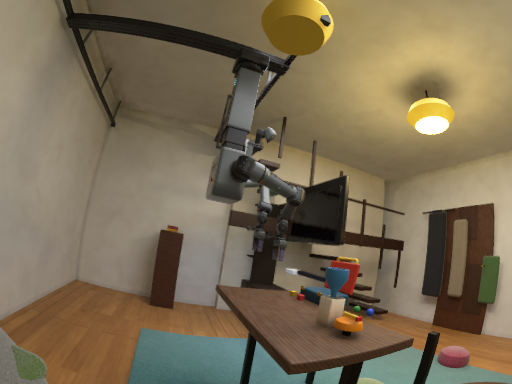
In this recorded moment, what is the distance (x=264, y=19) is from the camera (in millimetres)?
1297

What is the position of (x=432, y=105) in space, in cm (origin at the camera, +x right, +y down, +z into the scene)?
(159.0, -77.9, 171.9)

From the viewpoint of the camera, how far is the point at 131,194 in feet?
10.864

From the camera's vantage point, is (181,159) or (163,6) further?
(181,159)

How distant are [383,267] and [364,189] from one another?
1.732m

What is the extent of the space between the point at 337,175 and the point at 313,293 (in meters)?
3.470

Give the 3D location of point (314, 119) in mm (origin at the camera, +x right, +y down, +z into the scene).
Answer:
(785, -973, 3136)

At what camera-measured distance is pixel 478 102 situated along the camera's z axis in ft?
5.878

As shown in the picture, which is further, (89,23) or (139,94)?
(139,94)

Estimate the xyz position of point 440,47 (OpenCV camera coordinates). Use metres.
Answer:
(1.553, -1.217, 1.399)

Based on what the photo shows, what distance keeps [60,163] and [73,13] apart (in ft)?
4.979

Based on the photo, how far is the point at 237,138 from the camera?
4.821ft

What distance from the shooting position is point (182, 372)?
55.40 inches

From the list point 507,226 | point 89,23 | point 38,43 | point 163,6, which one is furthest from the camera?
point 507,226

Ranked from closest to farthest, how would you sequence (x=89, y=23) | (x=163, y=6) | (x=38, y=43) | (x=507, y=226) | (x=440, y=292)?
1. (x=38, y=43)
2. (x=89, y=23)
3. (x=163, y=6)
4. (x=507, y=226)
5. (x=440, y=292)

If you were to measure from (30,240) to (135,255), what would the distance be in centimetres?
174.0

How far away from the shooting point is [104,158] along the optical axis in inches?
127.07

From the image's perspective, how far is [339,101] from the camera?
8.578 ft

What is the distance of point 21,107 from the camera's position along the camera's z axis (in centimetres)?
112.6

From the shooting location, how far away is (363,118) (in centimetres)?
284.3

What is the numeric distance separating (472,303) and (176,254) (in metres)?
4.422

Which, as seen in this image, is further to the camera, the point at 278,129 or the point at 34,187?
the point at 278,129

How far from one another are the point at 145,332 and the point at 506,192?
5049mm
